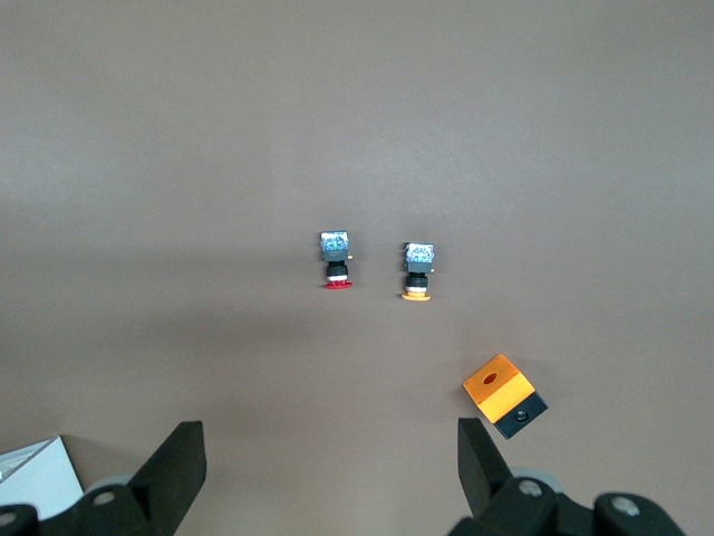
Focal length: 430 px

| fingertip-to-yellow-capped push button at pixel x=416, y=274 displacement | 9.2 cm right, 0.5 cm up and 42.5 cm forward |
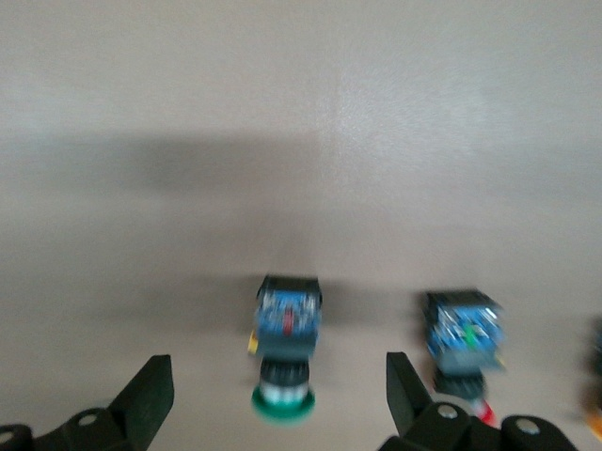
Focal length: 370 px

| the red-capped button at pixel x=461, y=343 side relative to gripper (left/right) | right |
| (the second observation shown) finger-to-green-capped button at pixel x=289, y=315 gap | 3.1 cm |
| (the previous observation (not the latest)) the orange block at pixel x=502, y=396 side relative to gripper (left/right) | right |
